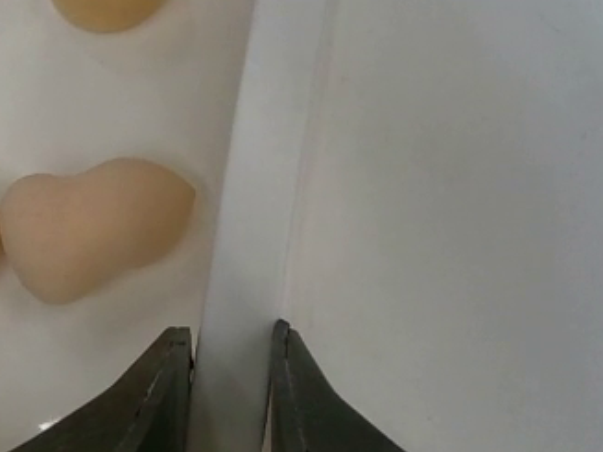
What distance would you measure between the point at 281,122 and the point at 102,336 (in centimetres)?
9.7

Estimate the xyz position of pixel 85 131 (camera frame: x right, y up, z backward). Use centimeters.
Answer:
(-6.9, 3.0, -22.9)

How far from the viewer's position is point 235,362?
144 millimetres

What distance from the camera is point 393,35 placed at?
0.24m

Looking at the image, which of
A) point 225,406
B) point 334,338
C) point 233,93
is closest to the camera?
point 225,406

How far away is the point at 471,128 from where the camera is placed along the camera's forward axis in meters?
0.23

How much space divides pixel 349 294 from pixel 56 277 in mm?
86

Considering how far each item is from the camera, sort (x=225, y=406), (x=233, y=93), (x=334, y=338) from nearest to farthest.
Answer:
(x=225, y=406)
(x=334, y=338)
(x=233, y=93)

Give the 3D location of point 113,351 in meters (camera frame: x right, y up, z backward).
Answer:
(-0.057, -0.038, -0.214)

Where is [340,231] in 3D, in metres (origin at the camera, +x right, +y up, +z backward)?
(0.012, -0.002, -0.221)

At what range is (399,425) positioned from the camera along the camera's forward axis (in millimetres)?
206

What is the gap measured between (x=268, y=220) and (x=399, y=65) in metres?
0.10

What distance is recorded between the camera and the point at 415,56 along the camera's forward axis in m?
0.23

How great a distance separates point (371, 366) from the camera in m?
0.21

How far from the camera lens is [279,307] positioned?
0.15 m

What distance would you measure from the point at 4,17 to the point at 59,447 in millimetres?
194

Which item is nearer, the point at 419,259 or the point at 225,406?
the point at 225,406

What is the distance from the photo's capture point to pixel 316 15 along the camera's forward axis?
165 millimetres

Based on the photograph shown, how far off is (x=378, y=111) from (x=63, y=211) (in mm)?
101

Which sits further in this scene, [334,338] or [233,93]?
[233,93]

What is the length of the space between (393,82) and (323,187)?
0.04m

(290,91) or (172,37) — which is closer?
(290,91)

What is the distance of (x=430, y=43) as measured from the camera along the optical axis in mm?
236
